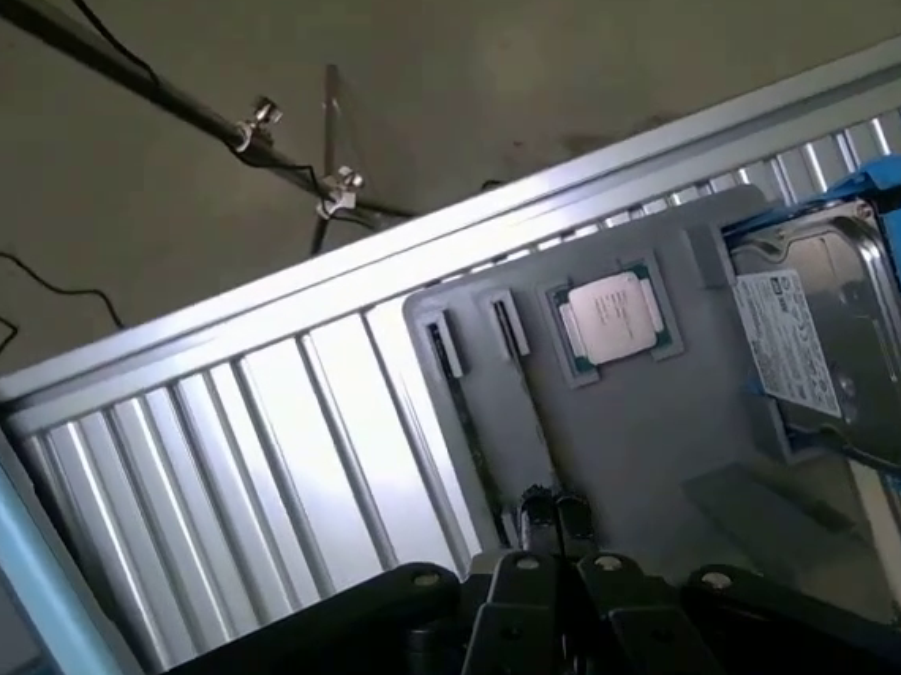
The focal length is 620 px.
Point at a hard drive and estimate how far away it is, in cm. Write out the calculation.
Pixel: (868, 369)
Opposite edges: (826, 206), (896, 472)
Apparent span = √((896 − 826)² + (472 − 206)²) = 275 px
True span ≈ 9.6 cm
Depth = focal length × true span / apparent span = 620 × 9.6 / 275 = 21.6 cm
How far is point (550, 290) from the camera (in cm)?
32.9
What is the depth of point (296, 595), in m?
0.35
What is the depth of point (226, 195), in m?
1.23
